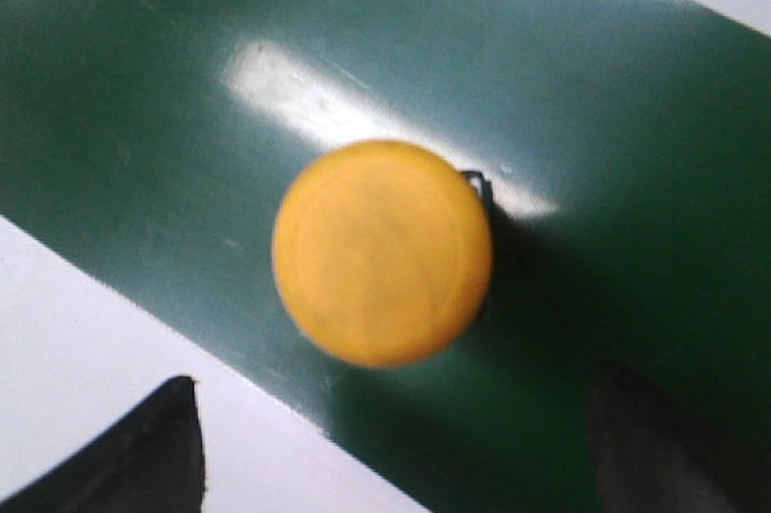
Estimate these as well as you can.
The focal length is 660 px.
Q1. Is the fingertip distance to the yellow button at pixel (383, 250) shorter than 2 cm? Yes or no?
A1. no

